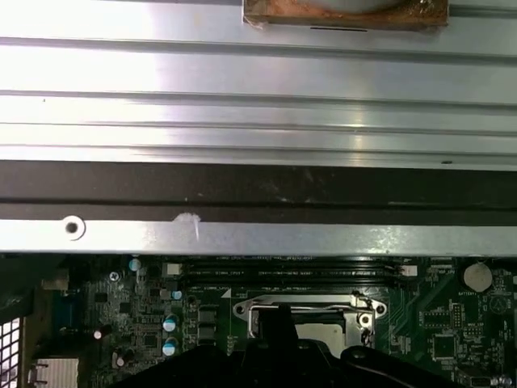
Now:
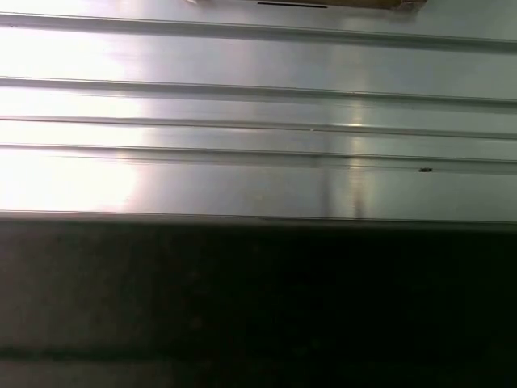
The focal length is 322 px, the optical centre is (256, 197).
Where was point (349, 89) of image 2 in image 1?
[379, 97]
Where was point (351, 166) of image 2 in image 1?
[378, 159]
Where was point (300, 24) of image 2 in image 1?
[340, 44]
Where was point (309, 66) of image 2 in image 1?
[347, 79]
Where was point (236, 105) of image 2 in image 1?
[288, 111]
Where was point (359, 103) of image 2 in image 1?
[385, 108]
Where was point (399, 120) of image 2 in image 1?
[420, 122]
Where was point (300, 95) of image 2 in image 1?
[340, 103]
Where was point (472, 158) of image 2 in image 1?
[479, 153]
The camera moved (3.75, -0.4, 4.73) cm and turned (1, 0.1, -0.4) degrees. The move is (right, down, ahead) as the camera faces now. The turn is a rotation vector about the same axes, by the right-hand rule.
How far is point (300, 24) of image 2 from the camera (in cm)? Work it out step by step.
Same point in image 1: (340, 44)
Lens distortion: small
Without the rotation = (340, 44) rotated by (-1, -0.1, 0.4) degrees = (340, 51)
Shift in x = 340 - 300 = 40 px
Pixels from centre = 340 - 256 = 84 px
Depth = (focal length × move right - pixels from centre × move ahead) / shift = (322 × 3.75 - 84 × 4.73) / 40 = (1207.5 - 397.32) / 40 = 810.18 / 40 = 20.3 cm
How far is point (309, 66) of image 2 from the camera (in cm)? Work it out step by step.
Same point in image 1: (347, 79)
Lens distortion: small
Without the rotation = (347, 79) rotated by (-1, -0.1, 0.4) degrees = (347, 86)
Shift in x = 347 - 309 = 38 px
Pixels from centre = 347 - 256 = 91 px
Depth = (focal length × move right - pixels from centre × move ahead) / shift = (322 × 3.75 - 91 × 4.73) / 38 = (1207.5 - 430.43) / 38 = 777.07 / 38 = 20.4 cm
